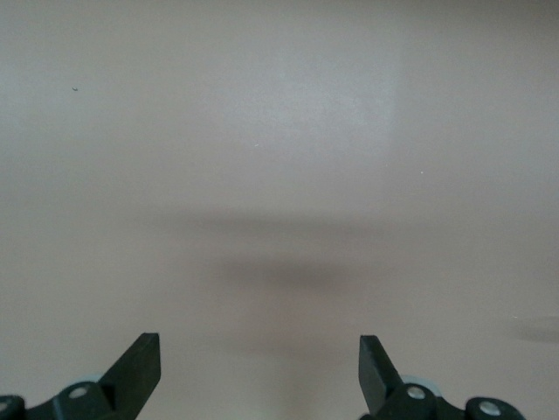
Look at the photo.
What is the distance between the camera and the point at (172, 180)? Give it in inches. 22.1 inches
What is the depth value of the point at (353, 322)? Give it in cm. 59.5 centimeters
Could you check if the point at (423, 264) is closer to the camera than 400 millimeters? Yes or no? no
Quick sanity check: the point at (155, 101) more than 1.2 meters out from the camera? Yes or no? no
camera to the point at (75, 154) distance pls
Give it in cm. 56.0 centimeters
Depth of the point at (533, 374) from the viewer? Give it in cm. 59.9 centimeters
